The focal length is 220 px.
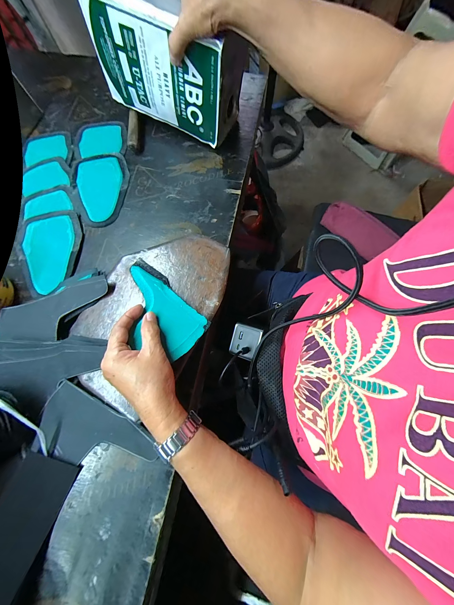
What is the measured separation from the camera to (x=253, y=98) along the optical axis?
48.0 centimetres

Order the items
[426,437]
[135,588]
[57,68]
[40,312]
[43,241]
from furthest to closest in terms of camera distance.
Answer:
[57,68]
[43,241]
[40,312]
[135,588]
[426,437]

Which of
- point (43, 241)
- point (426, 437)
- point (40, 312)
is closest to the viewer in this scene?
point (426, 437)

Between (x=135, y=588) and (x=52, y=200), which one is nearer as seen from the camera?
(x=135, y=588)

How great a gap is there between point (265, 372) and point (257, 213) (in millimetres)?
566

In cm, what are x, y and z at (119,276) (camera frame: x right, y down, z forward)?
(-16.5, -4.1, 34.1)

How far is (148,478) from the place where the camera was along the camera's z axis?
0.27m

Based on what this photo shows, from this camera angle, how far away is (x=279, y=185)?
1.27m

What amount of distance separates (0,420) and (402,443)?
0.40m

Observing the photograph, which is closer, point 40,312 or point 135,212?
point 40,312

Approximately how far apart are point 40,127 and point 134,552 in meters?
0.76

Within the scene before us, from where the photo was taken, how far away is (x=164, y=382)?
0.787 feet

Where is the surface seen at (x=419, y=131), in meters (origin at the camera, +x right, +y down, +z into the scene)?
(0.188, -0.166, 0.216)

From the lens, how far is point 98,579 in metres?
0.25

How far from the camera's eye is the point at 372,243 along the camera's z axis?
0.56m

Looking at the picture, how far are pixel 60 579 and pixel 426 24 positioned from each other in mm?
1795

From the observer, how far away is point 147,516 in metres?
0.26

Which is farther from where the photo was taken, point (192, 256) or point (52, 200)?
point (52, 200)

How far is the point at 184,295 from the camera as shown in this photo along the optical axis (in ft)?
1.07

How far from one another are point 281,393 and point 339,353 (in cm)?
11.6

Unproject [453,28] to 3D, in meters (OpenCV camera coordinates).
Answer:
(0.833, -1.007, 0.813)

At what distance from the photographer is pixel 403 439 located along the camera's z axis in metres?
0.14

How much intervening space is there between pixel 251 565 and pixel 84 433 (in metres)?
0.24
